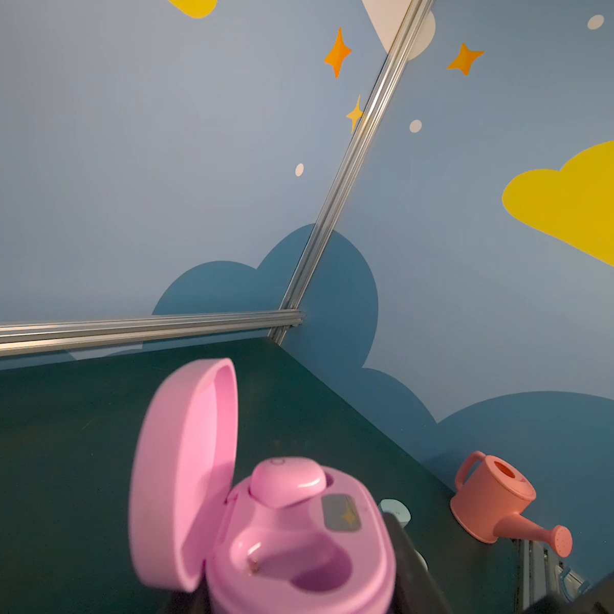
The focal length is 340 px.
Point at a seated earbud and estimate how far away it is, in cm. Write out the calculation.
Location: (286, 480)
Edges: (250, 491), (322, 469)
Size in pixels = sqrt((322 - 250)^2 + (491 - 469)^2) = 75 px
Actual size ≈ 2.0 cm
Depth = focal length * actual size / size in pixels = 340 * 2.0 / 75 = 9.1 cm
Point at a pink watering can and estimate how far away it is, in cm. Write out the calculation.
Location: (491, 500)
Edges: (484, 542), (534, 489)
Size in pixels = sqrt((534 - 484)^2 + (542 - 489)^2) = 73 px
Actual size ≈ 12.4 cm
Depth = focal length * actual size / size in pixels = 340 * 12.4 / 73 = 57.8 cm
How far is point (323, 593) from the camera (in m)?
0.07
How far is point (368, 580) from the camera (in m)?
0.07
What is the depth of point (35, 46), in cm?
34.5
